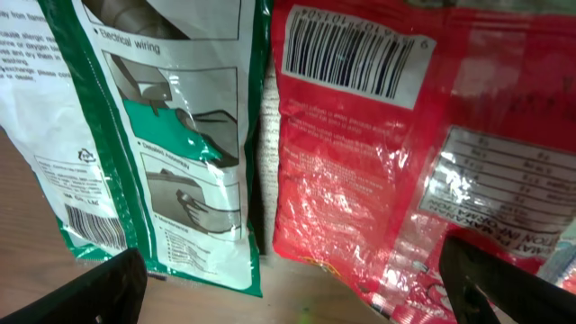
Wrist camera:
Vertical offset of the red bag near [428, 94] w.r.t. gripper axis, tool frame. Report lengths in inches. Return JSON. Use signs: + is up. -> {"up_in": 2.2}
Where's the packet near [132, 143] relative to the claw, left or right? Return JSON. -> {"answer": "left"}
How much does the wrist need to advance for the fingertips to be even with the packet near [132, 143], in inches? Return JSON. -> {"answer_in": 1.7}
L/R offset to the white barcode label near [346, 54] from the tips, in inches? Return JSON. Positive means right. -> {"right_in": 0.7}
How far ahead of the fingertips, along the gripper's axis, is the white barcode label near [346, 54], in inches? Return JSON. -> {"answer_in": 0.6}
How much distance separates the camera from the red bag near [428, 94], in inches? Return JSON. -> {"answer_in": 3.0}
